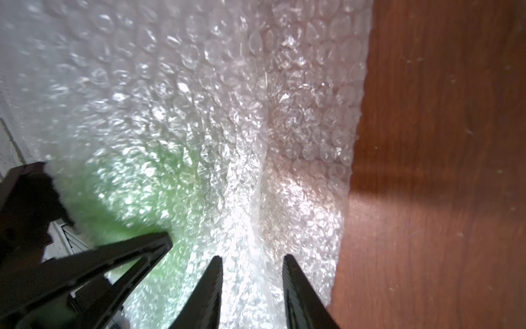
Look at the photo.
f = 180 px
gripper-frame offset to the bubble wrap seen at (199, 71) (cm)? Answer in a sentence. Move the gripper 2.8 cm to the left, 8.4 cm up and 3.6 cm forward.
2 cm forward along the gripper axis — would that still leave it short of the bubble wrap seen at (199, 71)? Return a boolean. true
